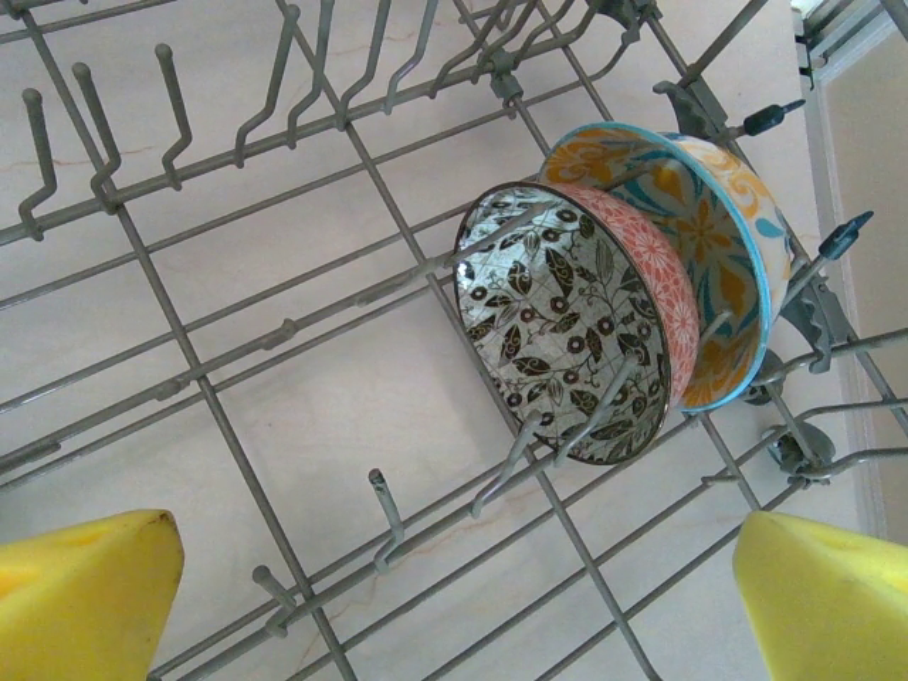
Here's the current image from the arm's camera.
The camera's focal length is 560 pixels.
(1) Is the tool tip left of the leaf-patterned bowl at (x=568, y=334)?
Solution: yep
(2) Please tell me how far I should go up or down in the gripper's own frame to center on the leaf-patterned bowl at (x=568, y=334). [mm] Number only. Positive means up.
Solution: -46
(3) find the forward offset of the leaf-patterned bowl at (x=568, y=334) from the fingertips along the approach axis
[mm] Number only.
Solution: 174
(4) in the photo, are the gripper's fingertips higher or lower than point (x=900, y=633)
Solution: higher
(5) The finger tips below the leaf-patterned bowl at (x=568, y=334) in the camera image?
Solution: yep
